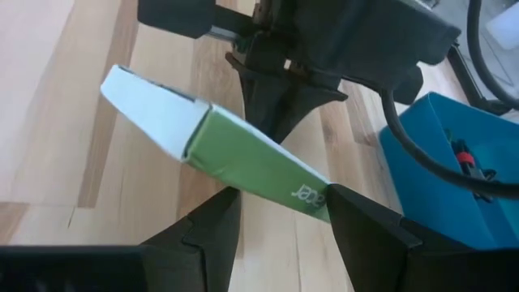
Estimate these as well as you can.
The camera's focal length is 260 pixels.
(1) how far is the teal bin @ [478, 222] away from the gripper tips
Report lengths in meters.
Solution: Around 0.197 m, I'd say.
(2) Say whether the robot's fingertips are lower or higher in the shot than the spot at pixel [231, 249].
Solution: In the shot, the robot's fingertips appear higher than the spot at pixel [231, 249].
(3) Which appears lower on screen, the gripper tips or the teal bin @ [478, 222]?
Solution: The teal bin @ [478, 222] is lower in the image.
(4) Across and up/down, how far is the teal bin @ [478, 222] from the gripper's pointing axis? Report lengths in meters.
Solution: The gripper should go 0.165 m to the right and 0.074 m down.
